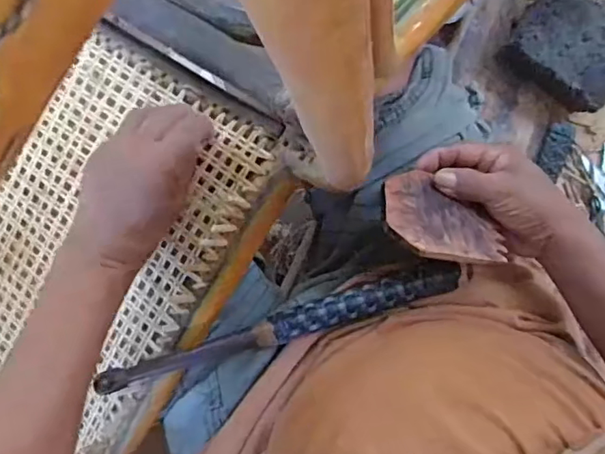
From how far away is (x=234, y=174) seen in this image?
0.422 m

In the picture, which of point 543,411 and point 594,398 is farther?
point 594,398

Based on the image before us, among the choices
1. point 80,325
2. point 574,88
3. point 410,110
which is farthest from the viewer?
point 574,88

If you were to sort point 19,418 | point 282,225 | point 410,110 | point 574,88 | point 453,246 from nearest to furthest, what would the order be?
1. point 19,418
2. point 453,246
3. point 410,110
4. point 574,88
5. point 282,225

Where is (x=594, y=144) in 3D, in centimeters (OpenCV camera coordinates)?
(33.0, -9.3, 61.4)

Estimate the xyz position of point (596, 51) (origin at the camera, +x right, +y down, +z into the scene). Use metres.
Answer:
(0.298, -0.177, 0.551)

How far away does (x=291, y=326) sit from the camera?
0.430 metres

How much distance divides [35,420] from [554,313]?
1.365 ft

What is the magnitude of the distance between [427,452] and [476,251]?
0.513 ft

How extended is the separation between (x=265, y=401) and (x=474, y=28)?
44.6 cm

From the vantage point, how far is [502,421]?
319 millimetres

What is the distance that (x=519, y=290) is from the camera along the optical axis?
49.2 centimetres

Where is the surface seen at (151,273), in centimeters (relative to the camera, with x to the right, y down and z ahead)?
(-12.4, 3.8, 44.7)

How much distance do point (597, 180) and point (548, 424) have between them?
1.228 ft

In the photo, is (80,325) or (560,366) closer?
(80,325)

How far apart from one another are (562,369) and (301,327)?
0.645 ft

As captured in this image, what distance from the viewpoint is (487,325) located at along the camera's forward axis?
1.428 feet

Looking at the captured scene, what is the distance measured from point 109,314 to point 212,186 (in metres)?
0.123

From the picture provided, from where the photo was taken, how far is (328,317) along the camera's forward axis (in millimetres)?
431

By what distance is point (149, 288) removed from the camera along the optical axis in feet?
1.474

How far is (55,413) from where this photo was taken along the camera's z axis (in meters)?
0.341

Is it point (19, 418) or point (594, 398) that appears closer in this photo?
point (19, 418)

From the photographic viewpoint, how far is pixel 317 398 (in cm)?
37.7
